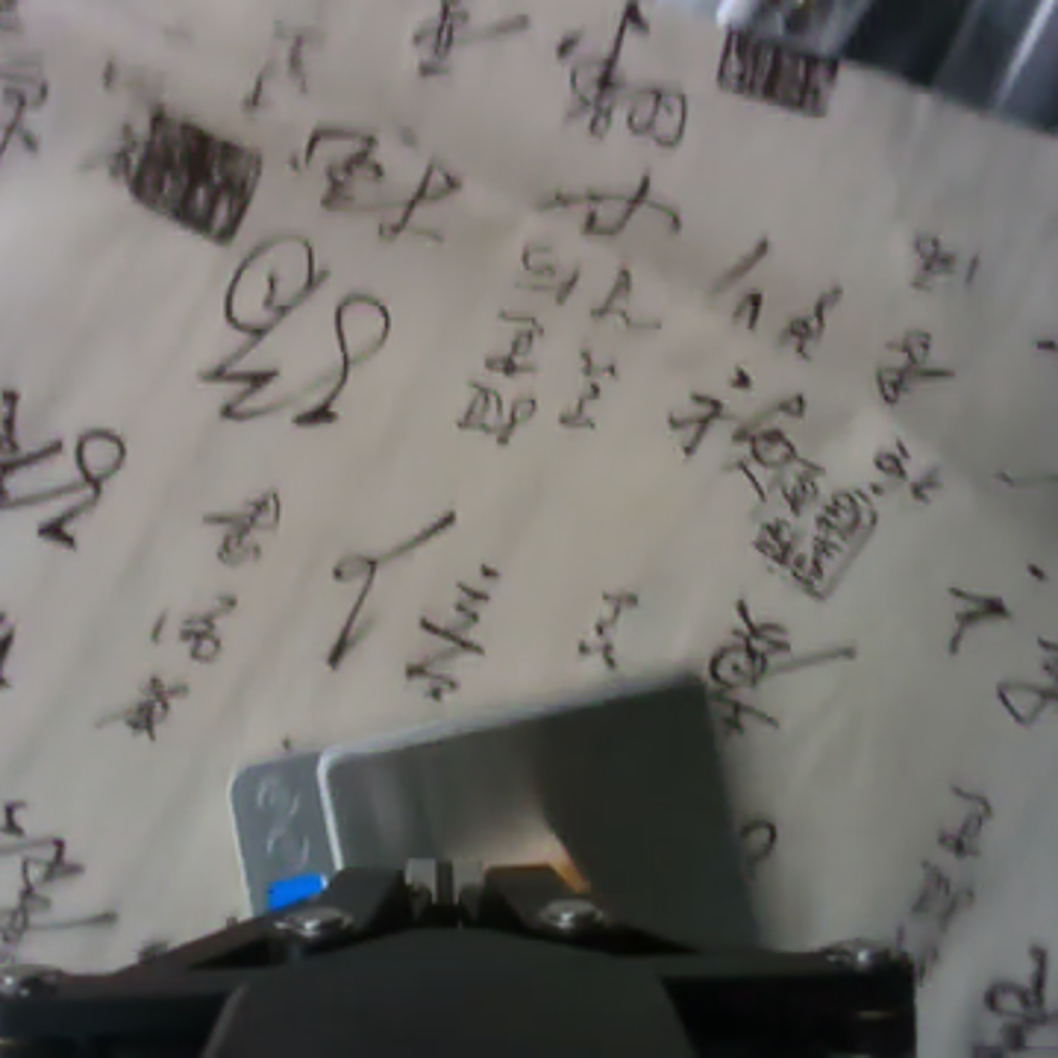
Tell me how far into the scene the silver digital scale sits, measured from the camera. 34.0 centimeters
